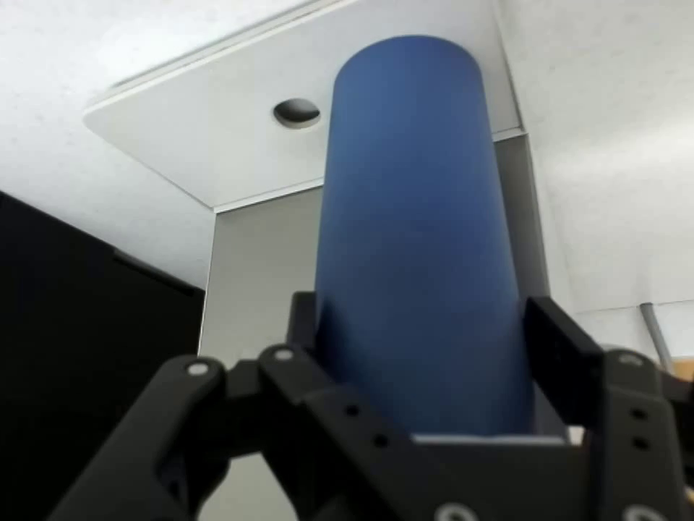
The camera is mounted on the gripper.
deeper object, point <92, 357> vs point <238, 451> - Point <92, 357>
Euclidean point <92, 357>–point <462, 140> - 328 mm
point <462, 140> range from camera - 172 mm
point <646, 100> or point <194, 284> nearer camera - Point <646, 100>
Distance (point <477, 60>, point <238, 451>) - 165 mm
